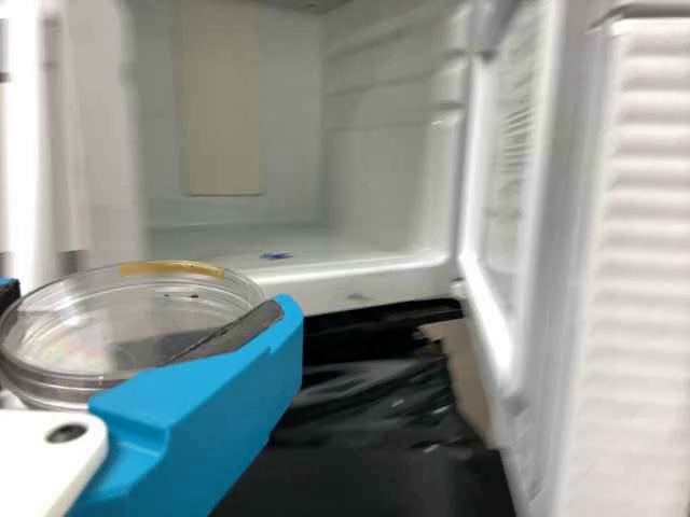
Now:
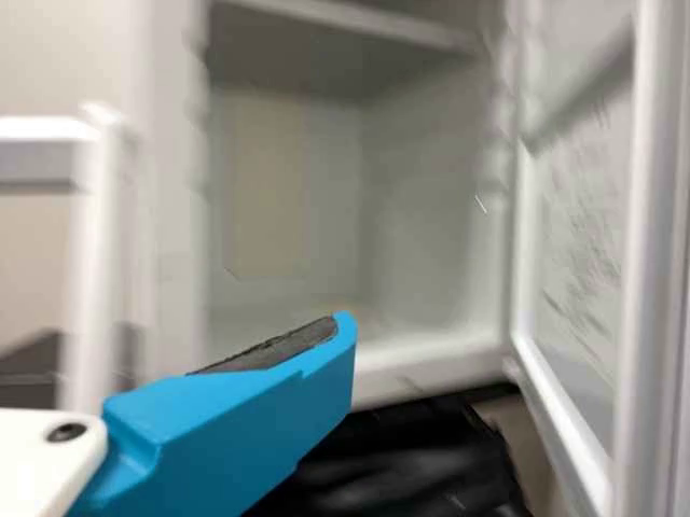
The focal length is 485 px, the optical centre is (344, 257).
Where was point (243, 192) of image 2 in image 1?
[192, 104]
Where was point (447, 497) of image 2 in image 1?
[394, 400]
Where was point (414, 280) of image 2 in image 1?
[370, 201]
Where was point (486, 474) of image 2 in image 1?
[427, 381]
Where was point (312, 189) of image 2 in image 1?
[267, 104]
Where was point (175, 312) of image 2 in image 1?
[108, 219]
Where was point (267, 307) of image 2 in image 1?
[222, 227]
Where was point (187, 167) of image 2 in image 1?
[114, 61]
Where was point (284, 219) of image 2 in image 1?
[237, 135]
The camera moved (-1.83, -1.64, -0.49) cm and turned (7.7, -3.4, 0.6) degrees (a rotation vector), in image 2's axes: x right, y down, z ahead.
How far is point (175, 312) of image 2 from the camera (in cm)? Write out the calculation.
Match in image 1: (108, 219)
Lens distortion: small
With the camera's turn undone = (108, 219) rotated by (-7.7, 3.4, -0.6) degrees = (143, 287)
Shift in x = 143 − 175 = -32 px
Pixels from centre = 143 − 344 = -201 px
Depth = (focal length × move right − pixels from centre × move ahead) ÷ shift = (485 × (-1.83) − (-201) × (-0.49)) ÷ (-32) = (-887.55 − 98.49) ÷ (-32) = -986.04 ÷ (-32) = 30.8 cm
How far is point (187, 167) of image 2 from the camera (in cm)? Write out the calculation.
Match in image 1: (114, 61)
Lens distortion: small
With the camera's turn undone = (114, 61) rotated by (-7.7, 3.4, -0.6) degrees = (156, 139)
Shift in x = 156 − 187 = -31 px
Pixels from centre = 156 − 344 = -188 px
Depth = (focal length × move right − pixels from centre × move ahead) ÷ shift = (485 × (-1.83) − (-188) × (-0.49)) ÷ (-31) = (-887.55 − 92.12) ÷ (-31) = -979.67 ÷ (-31) = 31.6 cm
